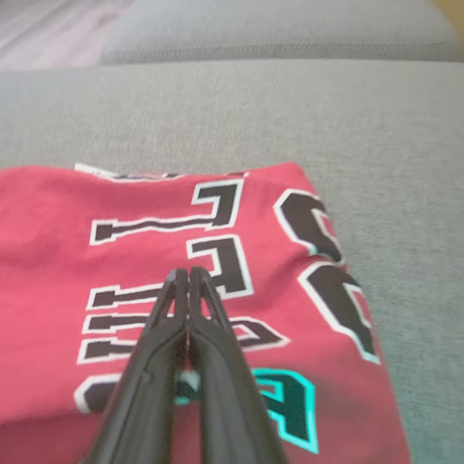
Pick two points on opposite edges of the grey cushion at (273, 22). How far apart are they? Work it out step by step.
Actual size ≈ 50.4 cm
Edge pixels: (117, 23), (447, 21)
Size in the image = √((447 - 117)² + (23 - 21)²) = 330 px
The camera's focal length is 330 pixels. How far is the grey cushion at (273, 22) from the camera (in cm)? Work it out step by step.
Distance = focal length × actual size / size in the image = 330 × 50.4 / 330 = 50.4 cm
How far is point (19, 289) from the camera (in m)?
0.137
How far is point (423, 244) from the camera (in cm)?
16.0
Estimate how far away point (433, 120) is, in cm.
22.5
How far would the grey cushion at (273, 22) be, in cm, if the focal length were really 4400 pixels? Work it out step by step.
Distance = focal length × actual size / size in the image = 4400 × 50.4 / 330 = 672.0 cm
